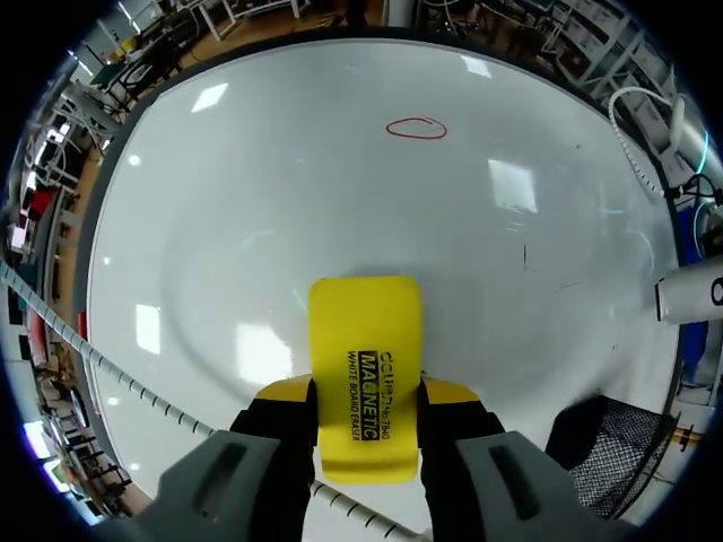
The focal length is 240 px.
Prompt: What's the camera depth reading for the spot at (193, 383)?
Response: The depth is 12.1 cm.

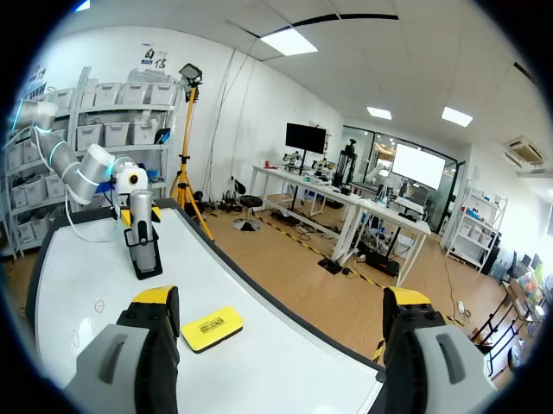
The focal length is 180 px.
Prompt: What's the camera depth reading for the spot at (269, 114)?
Response: The depth is 306.4 cm.

